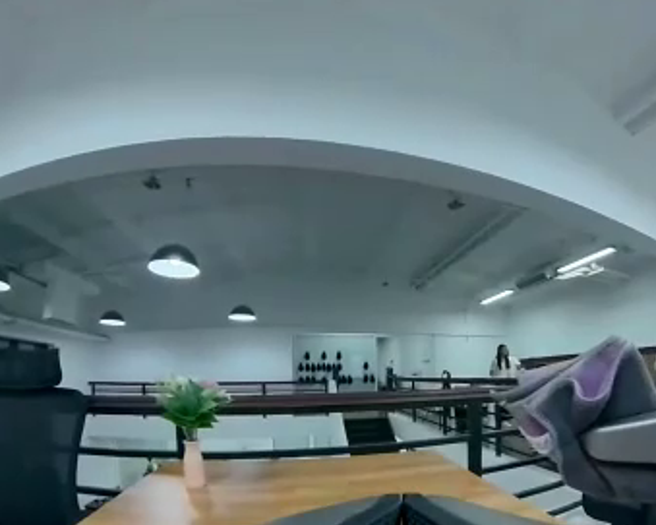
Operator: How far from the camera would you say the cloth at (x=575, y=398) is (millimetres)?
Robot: about 128 millimetres
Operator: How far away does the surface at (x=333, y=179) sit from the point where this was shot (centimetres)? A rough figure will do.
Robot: about 353 centimetres
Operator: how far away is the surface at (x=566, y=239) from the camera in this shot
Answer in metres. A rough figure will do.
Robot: about 3.80 metres
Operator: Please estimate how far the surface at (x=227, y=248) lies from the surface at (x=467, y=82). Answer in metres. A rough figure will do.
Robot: about 4.02 metres
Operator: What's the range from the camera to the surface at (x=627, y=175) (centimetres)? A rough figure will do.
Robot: about 179 centimetres
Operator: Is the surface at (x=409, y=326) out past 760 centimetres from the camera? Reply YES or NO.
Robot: NO
